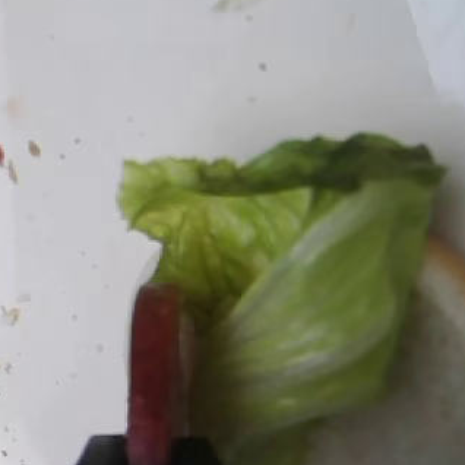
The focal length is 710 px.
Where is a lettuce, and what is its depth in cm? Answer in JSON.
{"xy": [291, 255], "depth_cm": 11.1}
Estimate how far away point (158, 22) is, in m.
0.158
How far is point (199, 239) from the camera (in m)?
0.134
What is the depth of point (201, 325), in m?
0.129
